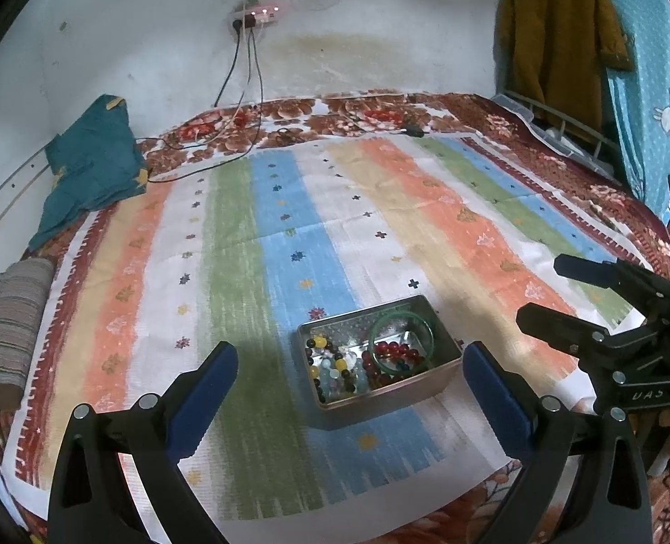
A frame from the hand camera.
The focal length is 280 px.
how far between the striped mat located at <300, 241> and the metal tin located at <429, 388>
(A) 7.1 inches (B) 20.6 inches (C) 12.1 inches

C

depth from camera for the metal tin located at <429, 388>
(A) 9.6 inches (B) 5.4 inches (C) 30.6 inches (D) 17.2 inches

A

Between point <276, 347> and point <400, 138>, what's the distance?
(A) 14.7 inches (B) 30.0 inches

B

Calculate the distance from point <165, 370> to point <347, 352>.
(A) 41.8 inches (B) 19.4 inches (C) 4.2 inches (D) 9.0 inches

D

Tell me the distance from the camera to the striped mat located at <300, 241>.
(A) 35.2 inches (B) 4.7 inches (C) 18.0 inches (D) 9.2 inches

C

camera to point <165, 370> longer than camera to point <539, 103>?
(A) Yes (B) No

B

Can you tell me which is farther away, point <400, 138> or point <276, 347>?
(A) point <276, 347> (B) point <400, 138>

B

